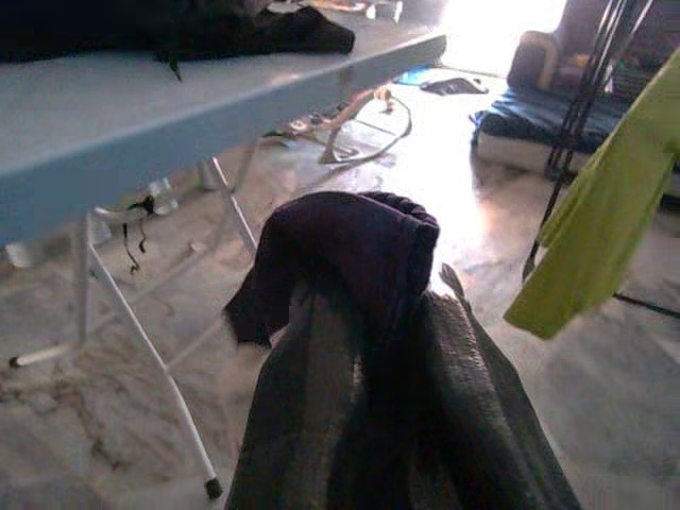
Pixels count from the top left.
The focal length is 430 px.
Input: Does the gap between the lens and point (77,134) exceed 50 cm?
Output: no
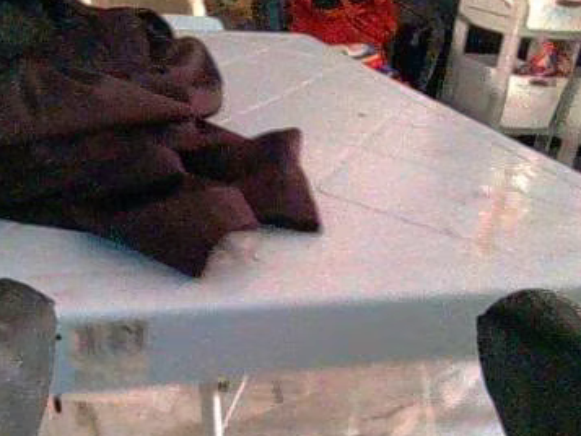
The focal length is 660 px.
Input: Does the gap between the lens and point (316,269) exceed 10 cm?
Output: yes
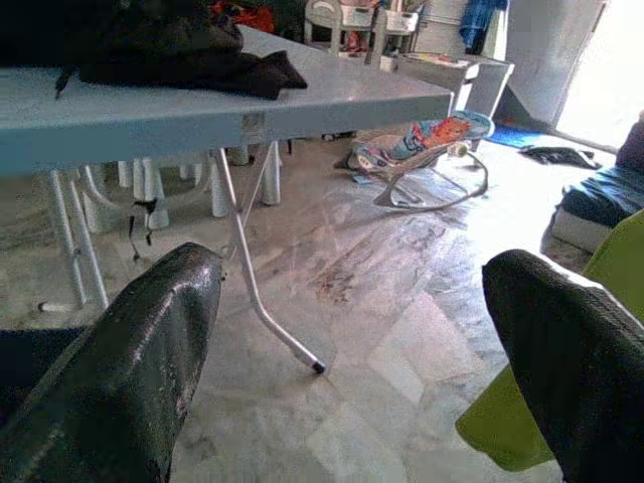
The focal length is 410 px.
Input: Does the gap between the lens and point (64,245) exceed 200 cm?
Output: no
